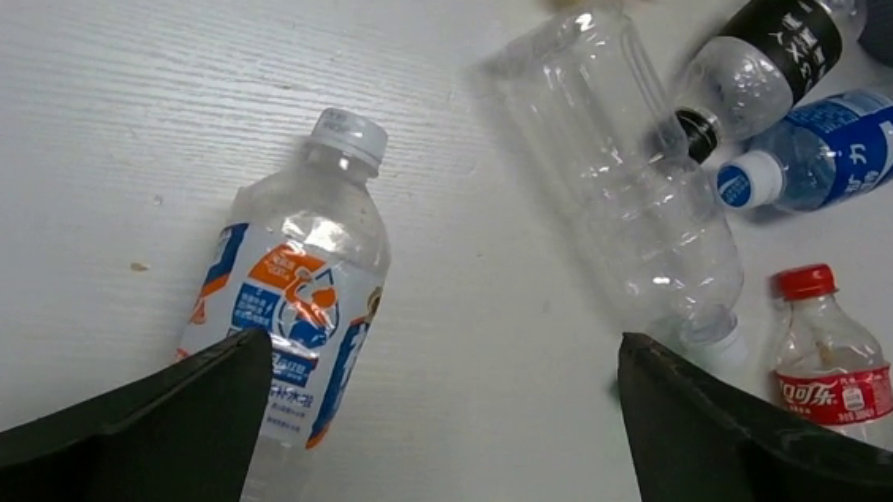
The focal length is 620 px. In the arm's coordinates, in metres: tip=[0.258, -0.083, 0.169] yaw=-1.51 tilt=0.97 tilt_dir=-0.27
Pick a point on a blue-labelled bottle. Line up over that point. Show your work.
Blue-labelled bottle: at (851, 141)
Going straight down, the gripper lands at: (346, 321)
Offset right in the image ≈ 0.282 m
Offset up in the image ≈ 0.093 m
Image right, in the arm's axes = (cos(yaw), sin(yaw)) = (cos(-1.51), sin(-1.51)) = (0.061, -0.998)
Image up, in the arm's axes = (-sin(yaw), cos(yaw)) = (0.998, 0.061)
Move = offset right × image right + offset up × image up = 0.282 × (0.061, -0.998) + 0.093 × (0.998, 0.061) = (0.110, -0.276) m
New position = tip + move = (0.258, -0.083) + (0.110, -0.276) = (0.368, -0.359) m
Distance to move = √(0.110² + (-0.276)²) = 0.297 m
Lined up already (within 0.02 m)? 0.297 ≥ 0.02, so no
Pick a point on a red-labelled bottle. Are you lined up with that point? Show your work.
Red-labelled bottle: at (833, 371)
Going straight down, the gripper lands at: (346, 321)
Offset right in the image ≈ 0.304 m
Offset up in the image ≈ -0.040 m
Image right, in the arm's axes = (cos(yaw), sin(yaw)) = (cos(-1.51), sin(-1.51)) = (0.061, -0.998)
Image up, in the arm's axes = (-sin(yaw), cos(yaw)) = (0.998, 0.061)
Move = offset right × image right + offset up × image up = 0.304 × (0.061, -0.998) + (-0.040) × (0.998, 0.061) = (-0.021, -0.306) m
New position = tip + move = (0.258, -0.083) + (-0.021, -0.306) = (0.237, -0.389) m
Distance to move = √((-0.021)² + (-0.306)²) = 0.307 m
Lined up (within 0.02 m)? 0.307 ≥ 0.02, so no
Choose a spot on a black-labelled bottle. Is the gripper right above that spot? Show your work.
Black-labelled bottle: at (781, 45)
Going straight down, the gripper lands at: (346, 321)
Offset right in the image ≈ 0.232 m
Offset up in the image ≈ 0.140 m
Image right, in the arm's axes = (cos(yaw), sin(yaw)) = (cos(-1.51), sin(-1.51)) = (0.061, -0.998)
Image up, in the arm's axes = (-sin(yaw), cos(yaw)) = (0.998, 0.061)
Move = offset right × image right + offset up × image up = 0.232 × (0.061, -0.998) + 0.140 × (0.998, 0.061) = (0.154, -0.223) m
New position = tip + move = (0.258, -0.083) + (0.154, -0.223) = (0.412, -0.306) m
Distance to move = √(0.154² + (-0.223)²) = 0.271 m
Lined up (within 0.02 m)? 0.271 ≥ 0.02, so no
